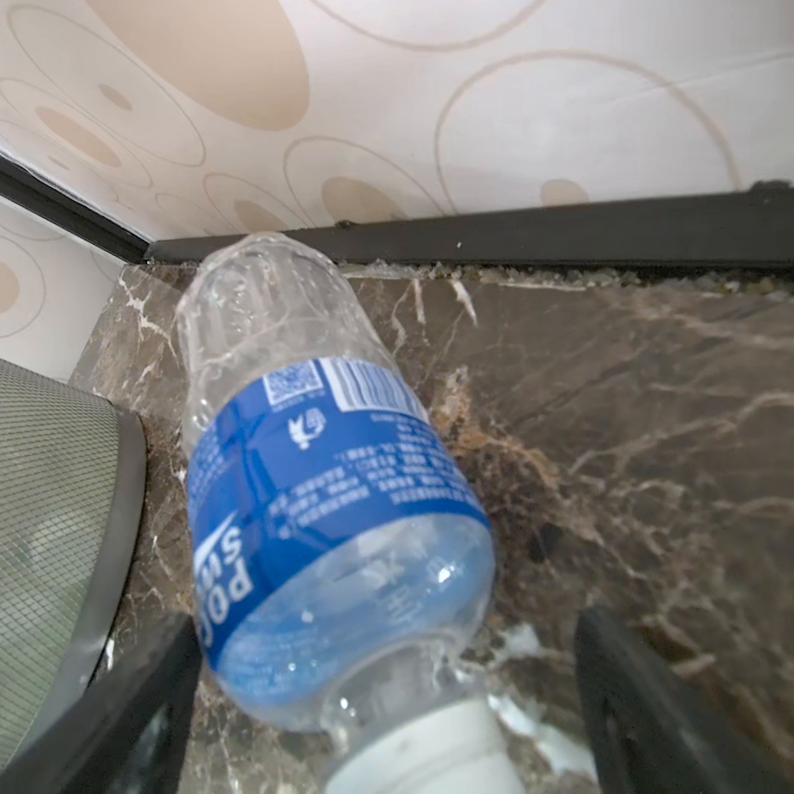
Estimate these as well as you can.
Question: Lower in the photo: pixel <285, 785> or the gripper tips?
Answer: In the photo, pixel <285, 785> appears lower than the gripper tips.

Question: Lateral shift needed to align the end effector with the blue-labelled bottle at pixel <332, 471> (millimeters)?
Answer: Measured sideways from the fingers, the position of the blue-labelled bottle at pixel <332, 471> is 8 millimeters to the left.

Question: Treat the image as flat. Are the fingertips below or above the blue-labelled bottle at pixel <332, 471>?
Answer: The fingertips appear below the blue-labelled bottle at pixel <332, 471> in the image.

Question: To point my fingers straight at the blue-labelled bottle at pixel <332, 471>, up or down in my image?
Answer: In this camera frame, the fingers aim at the blue-labelled bottle at pixel <332, 471> once they move up.

